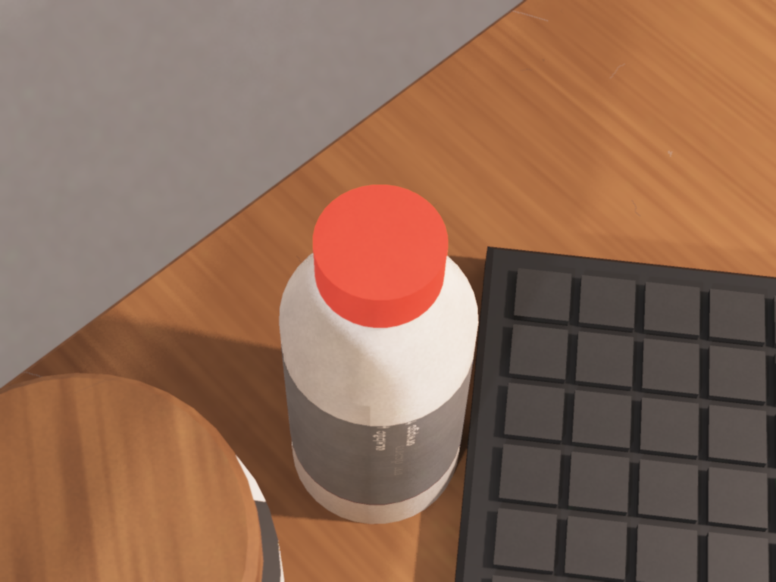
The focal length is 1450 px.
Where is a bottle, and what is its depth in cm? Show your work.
Position in the image: (377, 356)
Edges: (282, 354), (473, 354)
Size in the image = 473 − 282 = 191 px
True size ≈ 4.6 cm
Depth = focal length × true size / size in the image = 1450 × 4.6 / 191 = 34.9 cm
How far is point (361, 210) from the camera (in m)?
0.325
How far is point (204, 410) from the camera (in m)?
0.425
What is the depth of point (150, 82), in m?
1.349
